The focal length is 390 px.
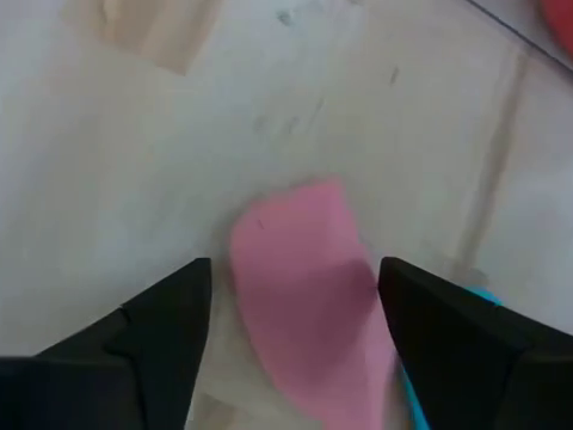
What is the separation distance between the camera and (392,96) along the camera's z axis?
0.396 ft

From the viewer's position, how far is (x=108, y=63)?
0.110 metres

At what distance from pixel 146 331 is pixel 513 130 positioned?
12.2cm

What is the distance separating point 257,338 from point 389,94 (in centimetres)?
8.2

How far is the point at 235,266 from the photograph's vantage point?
0.108 m

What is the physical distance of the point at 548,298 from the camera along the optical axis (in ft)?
0.393

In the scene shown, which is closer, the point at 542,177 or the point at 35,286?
the point at 35,286

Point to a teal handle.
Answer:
[419, 422]

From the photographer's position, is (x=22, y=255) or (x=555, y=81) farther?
(x=555, y=81)

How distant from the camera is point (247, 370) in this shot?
0.348 ft

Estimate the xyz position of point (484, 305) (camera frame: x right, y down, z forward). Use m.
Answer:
(0.039, 0.018, 0.077)

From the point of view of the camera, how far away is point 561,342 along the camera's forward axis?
0.064m

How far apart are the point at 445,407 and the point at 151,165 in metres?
0.093

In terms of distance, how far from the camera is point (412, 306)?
0.089 m

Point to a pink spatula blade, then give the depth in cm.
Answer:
(300, 299), 10.8 cm

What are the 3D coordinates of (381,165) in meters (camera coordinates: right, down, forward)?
(0.028, -0.015, 0.118)

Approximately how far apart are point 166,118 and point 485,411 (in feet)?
0.333

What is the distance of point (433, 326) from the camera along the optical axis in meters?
0.081
